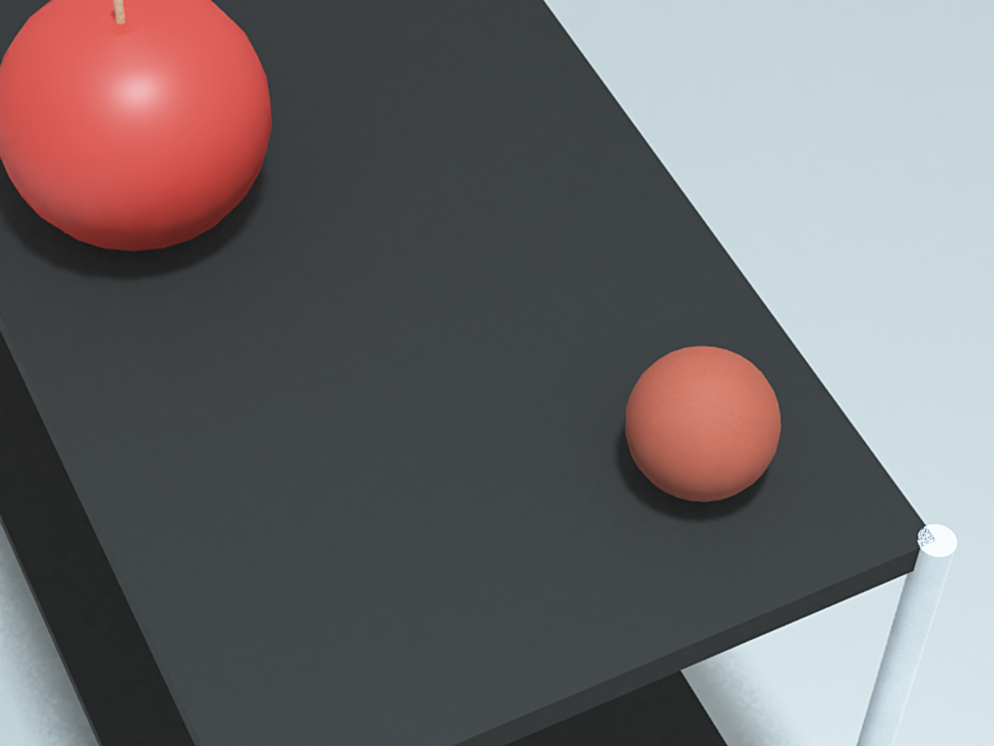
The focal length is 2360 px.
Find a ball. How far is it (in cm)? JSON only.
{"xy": [703, 423], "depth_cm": 58.5}
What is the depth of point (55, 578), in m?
0.845
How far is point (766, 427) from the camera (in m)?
0.591
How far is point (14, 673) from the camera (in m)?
0.833
